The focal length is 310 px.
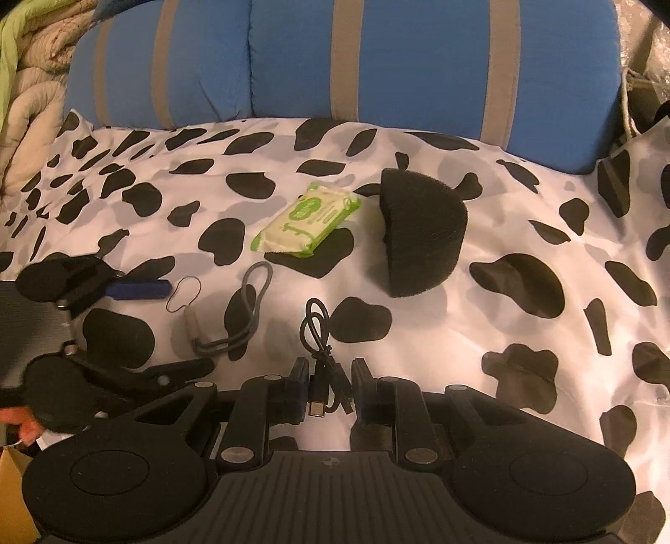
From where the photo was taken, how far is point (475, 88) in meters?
0.319

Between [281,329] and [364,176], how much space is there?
0.735ft

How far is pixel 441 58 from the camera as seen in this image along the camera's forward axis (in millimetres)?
312

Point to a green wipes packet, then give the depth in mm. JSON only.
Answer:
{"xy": [307, 220], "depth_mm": 287}

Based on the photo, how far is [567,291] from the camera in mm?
202

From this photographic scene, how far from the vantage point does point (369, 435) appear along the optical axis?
6.75 inches

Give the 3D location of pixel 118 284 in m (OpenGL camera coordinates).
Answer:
(-0.161, 0.005, -0.200)

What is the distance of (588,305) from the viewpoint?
0.199m

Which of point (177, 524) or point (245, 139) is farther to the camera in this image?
point (245, 139)

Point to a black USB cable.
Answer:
(320, 334)

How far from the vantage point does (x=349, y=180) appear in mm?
357

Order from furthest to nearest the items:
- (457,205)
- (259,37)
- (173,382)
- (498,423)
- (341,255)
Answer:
(259,37)
(341,255)
(457,205)
(173,382)
(498,423)

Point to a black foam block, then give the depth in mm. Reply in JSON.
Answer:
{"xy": [423, 234], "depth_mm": 212}

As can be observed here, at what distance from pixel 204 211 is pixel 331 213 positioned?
16.0 centimetres

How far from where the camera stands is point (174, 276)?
281mm

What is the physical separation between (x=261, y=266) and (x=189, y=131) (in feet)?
1.398

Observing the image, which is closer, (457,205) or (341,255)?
(457,205)

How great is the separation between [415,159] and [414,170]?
0.66 inches

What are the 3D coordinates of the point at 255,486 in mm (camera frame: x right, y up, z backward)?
(-14, -36, -48)

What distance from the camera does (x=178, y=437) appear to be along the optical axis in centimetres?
5.7
